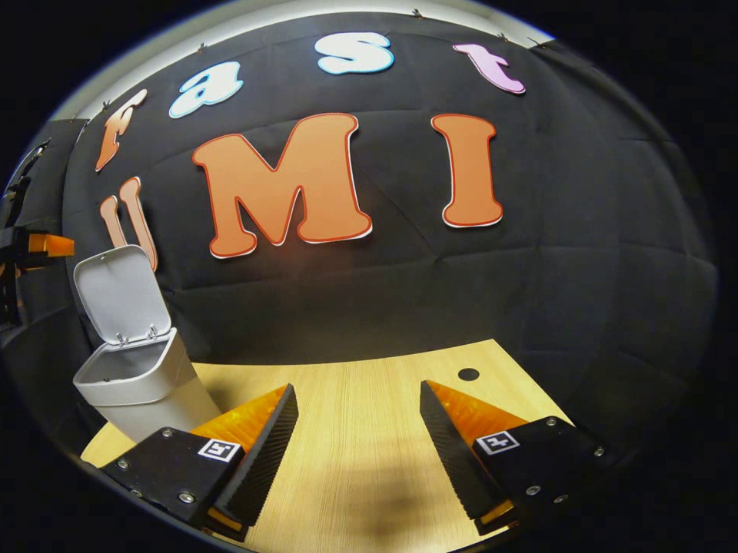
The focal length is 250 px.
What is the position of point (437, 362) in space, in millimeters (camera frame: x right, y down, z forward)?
(187, 257, 603)

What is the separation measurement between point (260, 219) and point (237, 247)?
9.5 cm

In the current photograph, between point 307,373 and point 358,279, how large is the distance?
339 mm

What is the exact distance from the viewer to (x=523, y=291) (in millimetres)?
603

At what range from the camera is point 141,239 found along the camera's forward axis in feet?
1.50

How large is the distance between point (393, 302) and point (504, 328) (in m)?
0.36

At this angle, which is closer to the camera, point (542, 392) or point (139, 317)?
point (139, 317)

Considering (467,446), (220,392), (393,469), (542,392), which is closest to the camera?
(467,446)

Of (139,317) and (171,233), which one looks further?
(171,233)

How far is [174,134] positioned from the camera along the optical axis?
368 millimetres

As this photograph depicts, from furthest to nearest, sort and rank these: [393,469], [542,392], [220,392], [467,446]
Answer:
1. [220,392]
2. [542,392]
3. [393,469]
4. [467,446]

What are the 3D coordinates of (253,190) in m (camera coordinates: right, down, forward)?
(-0.245, -0.214, 0.463)

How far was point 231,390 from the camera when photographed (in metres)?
0.55

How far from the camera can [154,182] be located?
0.41 m

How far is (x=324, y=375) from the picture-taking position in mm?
607

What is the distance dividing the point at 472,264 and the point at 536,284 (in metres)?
0.24

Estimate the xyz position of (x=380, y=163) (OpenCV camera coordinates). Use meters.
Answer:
(0.028, -0.270, 0.471)

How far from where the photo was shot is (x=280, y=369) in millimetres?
653

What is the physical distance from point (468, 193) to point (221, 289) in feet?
2.13

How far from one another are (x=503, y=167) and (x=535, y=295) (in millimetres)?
412

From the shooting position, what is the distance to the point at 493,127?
0.44 m

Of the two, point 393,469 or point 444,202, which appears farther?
point 444,202

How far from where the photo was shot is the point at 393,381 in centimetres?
55.4
